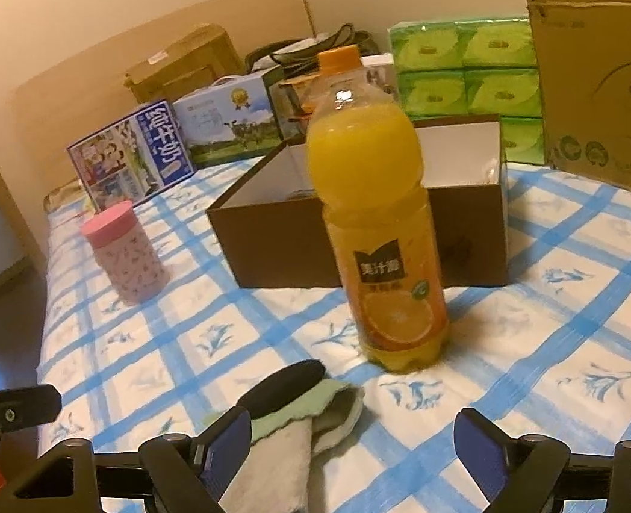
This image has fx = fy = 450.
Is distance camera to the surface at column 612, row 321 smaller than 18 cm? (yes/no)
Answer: no
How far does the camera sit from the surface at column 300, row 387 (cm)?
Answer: Maybe 37.0 cm.
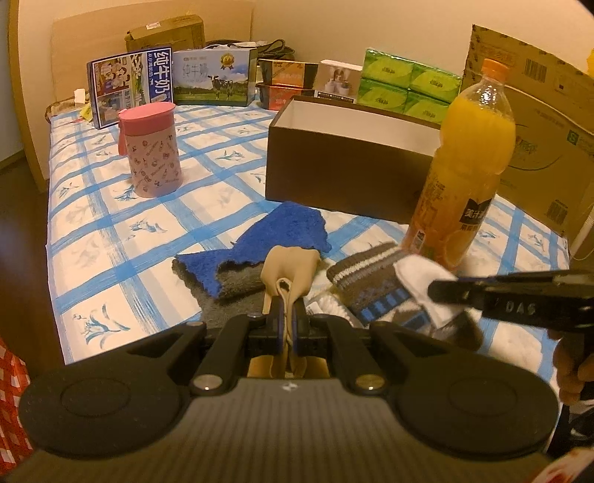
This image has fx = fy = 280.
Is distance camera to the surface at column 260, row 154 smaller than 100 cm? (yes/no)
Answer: yes
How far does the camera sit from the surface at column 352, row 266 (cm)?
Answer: Maybe 24.5 cm.
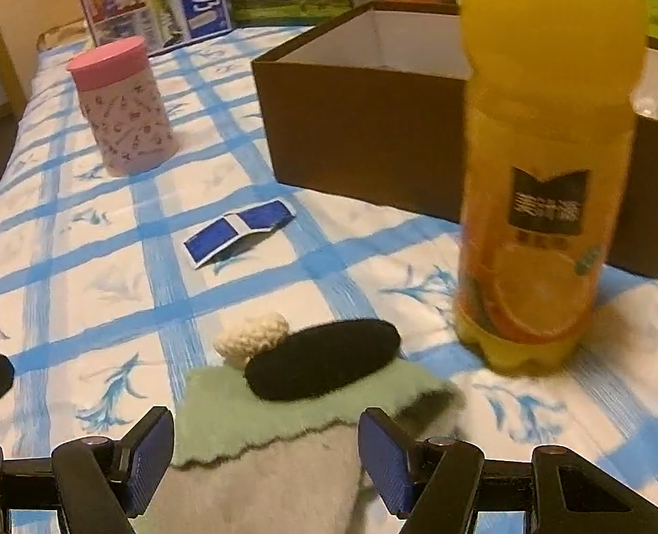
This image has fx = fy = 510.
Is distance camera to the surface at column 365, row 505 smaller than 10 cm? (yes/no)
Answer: no
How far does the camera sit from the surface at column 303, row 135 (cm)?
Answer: Maybe 41.1 cm.
